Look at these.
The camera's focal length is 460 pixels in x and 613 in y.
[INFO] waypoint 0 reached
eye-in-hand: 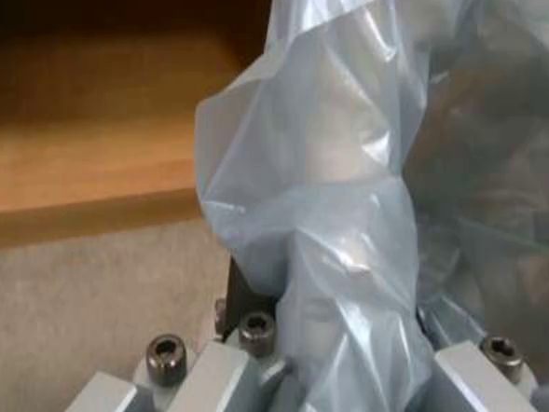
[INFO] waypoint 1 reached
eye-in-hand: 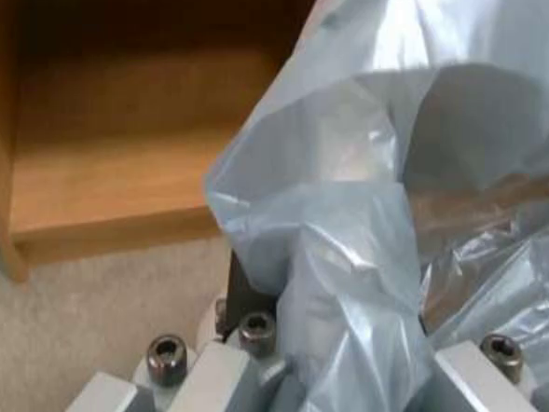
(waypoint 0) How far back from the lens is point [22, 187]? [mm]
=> 457 mm
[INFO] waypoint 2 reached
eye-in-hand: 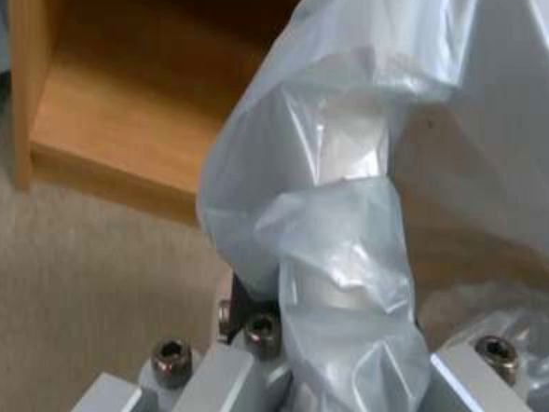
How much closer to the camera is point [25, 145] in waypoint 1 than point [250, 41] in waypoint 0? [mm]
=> 141 mm
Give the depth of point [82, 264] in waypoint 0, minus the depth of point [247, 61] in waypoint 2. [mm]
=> -76 mm
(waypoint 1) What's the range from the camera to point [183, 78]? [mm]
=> 583 mm
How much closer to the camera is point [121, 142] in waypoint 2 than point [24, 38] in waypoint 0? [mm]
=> 95 mm
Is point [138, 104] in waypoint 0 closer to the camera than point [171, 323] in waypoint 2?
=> no
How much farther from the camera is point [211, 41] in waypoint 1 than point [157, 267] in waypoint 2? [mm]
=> 139 mm
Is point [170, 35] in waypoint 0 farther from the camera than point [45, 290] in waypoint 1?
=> yes
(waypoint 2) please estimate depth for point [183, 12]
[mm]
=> 562 mm
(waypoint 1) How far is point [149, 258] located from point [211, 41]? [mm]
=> 243 mm
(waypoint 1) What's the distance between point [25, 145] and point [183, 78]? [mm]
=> 195 mm
